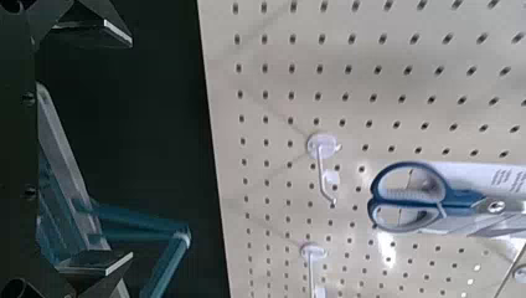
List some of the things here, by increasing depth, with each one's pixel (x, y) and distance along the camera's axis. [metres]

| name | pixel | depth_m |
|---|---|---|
| blue scissors | [437, 200] | 0.224 |
| white pegboard | [393, 80] | 0.273 |
| blue metal frame | [58, 237] | 0.304 |
| white plastic hook | [321, 147] | 0.313 |

